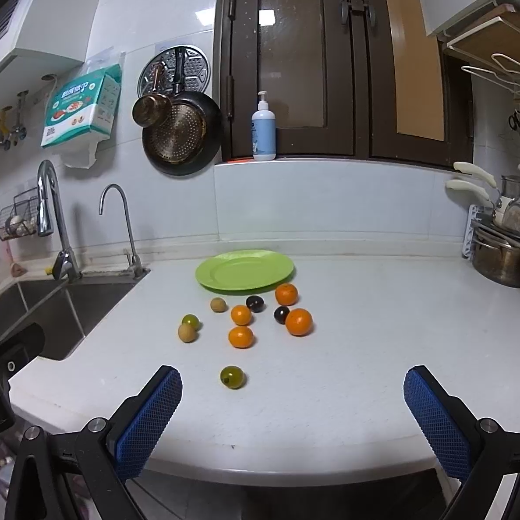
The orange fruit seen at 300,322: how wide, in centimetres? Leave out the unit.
3.9
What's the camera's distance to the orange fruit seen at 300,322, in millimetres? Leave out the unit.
382
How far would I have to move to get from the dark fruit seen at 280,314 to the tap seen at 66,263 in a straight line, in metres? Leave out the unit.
0.691
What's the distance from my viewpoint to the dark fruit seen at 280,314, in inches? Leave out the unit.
16.5
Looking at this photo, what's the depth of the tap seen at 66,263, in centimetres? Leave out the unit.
59.4
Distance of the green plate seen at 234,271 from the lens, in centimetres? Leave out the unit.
60.5
